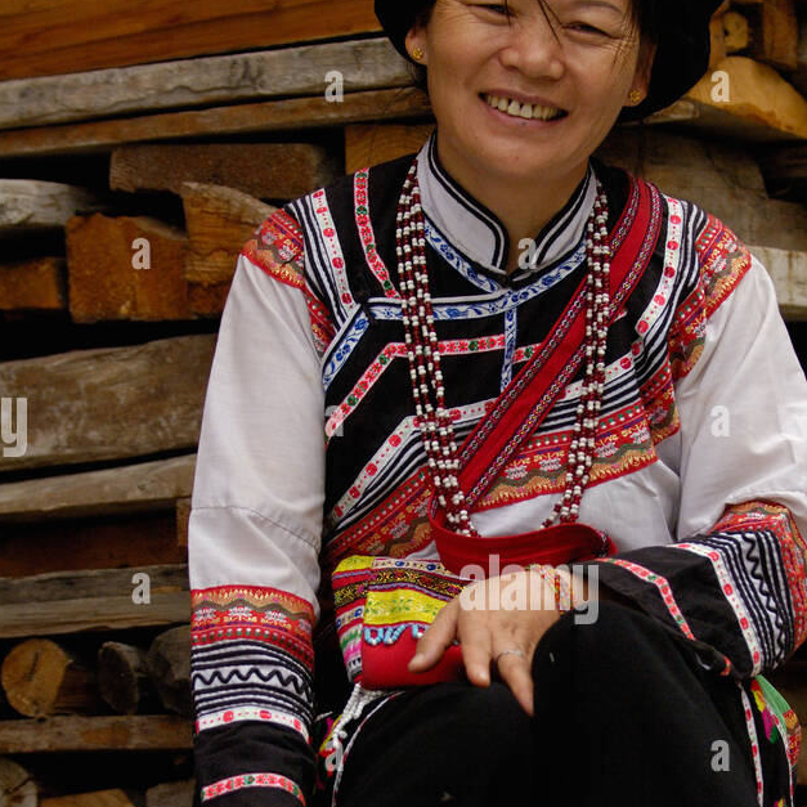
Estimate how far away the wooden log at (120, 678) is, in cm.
326.8
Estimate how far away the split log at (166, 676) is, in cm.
317.4
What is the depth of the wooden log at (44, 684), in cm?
336.9
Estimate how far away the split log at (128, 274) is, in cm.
324.2
